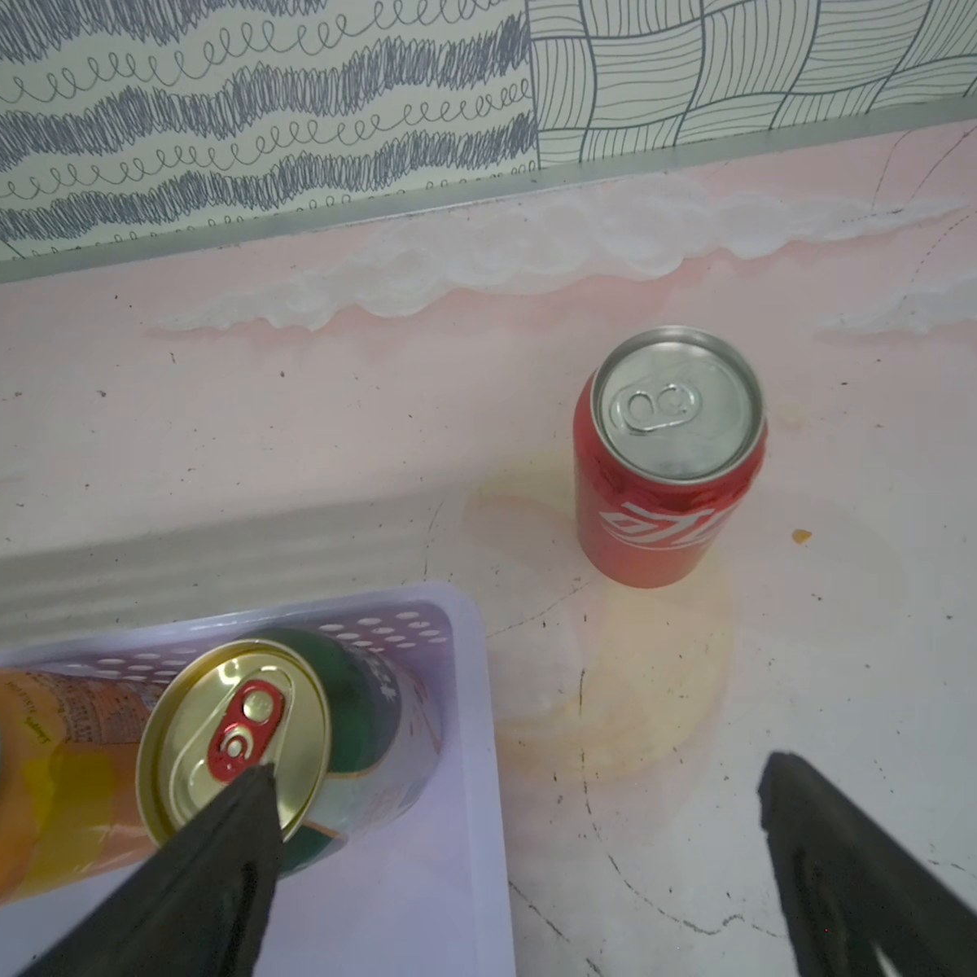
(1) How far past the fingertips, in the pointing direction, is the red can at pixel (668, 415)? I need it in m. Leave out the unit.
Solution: 0.10
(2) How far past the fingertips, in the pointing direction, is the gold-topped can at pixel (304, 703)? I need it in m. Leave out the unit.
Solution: 0.05
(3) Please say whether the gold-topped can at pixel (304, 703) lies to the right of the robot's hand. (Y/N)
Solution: N
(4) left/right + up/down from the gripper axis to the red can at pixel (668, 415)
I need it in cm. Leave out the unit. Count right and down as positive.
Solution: (5, -3)
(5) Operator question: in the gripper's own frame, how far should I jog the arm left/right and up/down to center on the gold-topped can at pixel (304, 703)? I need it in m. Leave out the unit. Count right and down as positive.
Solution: (-0.06, 0.03)
